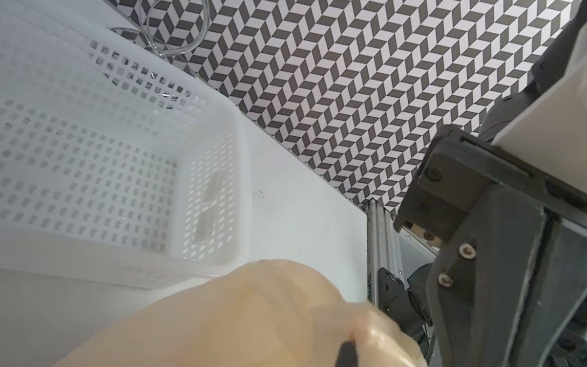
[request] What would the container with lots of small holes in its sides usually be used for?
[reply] Holding or storing things
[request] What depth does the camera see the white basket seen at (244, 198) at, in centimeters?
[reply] 39.3 centimeters.
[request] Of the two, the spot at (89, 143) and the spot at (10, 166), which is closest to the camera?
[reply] The spot at (10, 166).
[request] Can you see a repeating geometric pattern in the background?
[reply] Yes, at the top.
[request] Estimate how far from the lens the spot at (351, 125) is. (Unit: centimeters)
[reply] 71.3 centimeters.
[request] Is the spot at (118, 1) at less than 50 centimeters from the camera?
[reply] No.
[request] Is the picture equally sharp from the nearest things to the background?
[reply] No, the pale thing at the bottom edge, close to the camera, looks soft and blurry.
